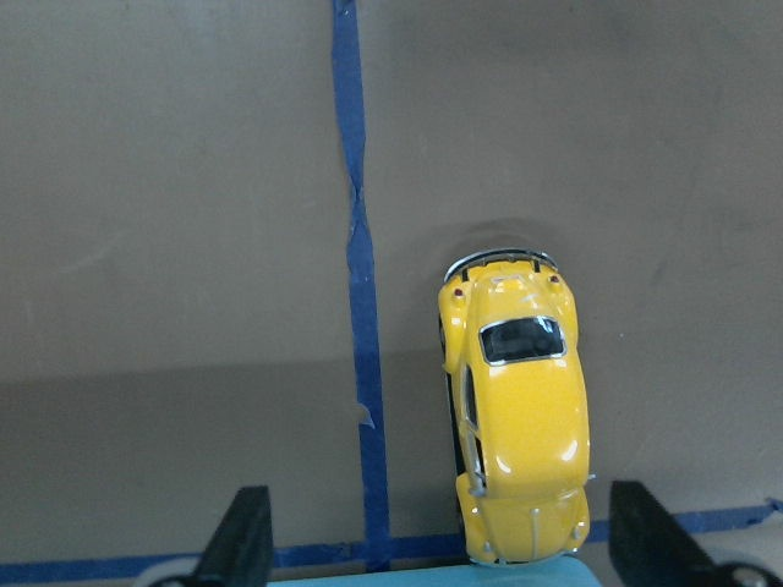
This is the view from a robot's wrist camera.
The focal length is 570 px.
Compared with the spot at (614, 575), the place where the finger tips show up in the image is higher.
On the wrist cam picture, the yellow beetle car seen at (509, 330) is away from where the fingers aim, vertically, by 4.2 cm up.
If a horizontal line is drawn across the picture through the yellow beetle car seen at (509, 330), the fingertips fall below it.
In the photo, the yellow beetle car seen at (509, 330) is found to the right of the gripper.
